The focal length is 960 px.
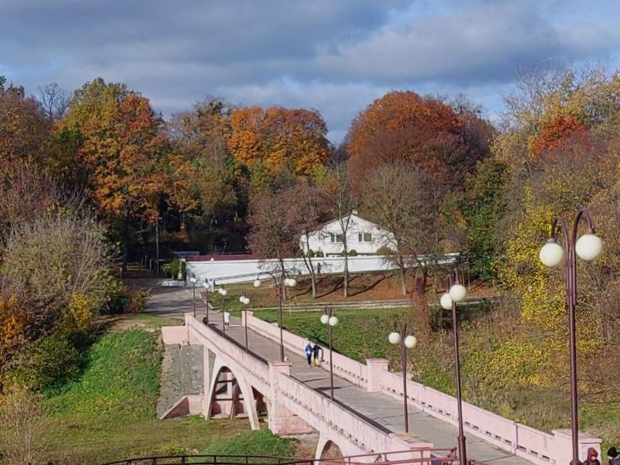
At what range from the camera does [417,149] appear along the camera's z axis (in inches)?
2808

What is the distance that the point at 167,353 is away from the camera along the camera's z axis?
174 feet

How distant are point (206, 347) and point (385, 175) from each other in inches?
770

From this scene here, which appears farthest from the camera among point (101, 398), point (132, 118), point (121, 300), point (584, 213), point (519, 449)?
point (132, 118)

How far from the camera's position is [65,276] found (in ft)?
180

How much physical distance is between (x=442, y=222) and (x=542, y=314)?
85.8 feet

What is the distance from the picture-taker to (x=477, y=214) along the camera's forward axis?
211ft

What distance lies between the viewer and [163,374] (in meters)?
51.9

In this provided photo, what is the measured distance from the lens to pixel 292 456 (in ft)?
113

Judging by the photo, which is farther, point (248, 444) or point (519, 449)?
point (248, 444)

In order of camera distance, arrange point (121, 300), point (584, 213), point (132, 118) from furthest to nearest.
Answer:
point (132, 118) → point (121, 300) → point (584, 213)

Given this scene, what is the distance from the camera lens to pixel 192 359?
5312 cm

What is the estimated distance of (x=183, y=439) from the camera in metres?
42.2

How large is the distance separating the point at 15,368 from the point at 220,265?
23105mm

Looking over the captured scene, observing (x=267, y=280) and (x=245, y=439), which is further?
(x=267, y=280)

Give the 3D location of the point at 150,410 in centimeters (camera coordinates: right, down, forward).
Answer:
(-811, 909, 4849)

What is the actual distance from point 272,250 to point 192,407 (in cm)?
1991

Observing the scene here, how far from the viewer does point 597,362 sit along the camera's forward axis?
3314 cm

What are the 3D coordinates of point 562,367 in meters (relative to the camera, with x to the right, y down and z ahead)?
(9.05, 4.84, 34.85)

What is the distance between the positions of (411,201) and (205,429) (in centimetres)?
2312

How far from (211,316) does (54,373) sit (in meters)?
11.0

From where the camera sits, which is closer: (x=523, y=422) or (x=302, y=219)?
(x=523, y=422)

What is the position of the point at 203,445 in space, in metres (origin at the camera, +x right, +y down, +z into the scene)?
(-4.52, 9.04, 40.48)
